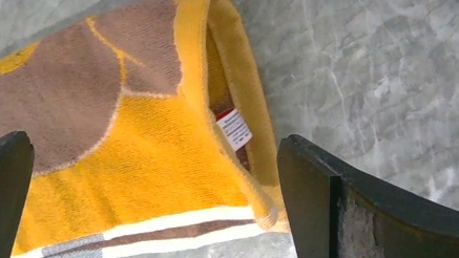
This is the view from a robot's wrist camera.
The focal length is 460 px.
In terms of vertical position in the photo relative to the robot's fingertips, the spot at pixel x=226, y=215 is further down.
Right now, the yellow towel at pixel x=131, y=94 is 3.4 inches from the gripper tips.
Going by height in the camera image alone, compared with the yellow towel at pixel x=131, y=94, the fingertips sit lower.
